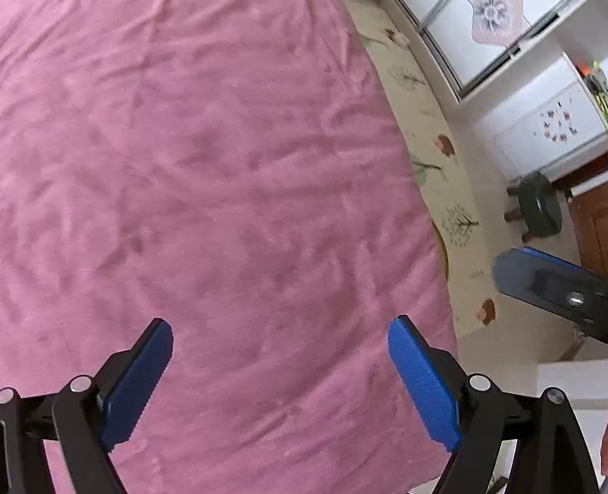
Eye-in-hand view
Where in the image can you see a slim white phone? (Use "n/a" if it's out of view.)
n/a

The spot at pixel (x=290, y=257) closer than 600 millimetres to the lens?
Yes

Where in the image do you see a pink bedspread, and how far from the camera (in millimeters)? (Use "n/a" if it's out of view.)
(x=161, y=167), 277 millimetres

